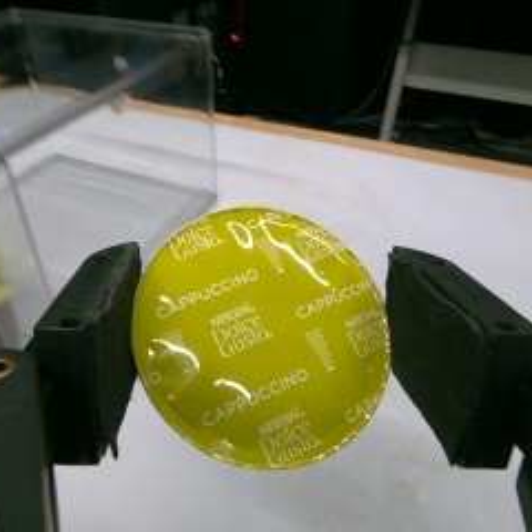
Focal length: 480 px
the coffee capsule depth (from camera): 0.085 m.
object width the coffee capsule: 0.047 m.
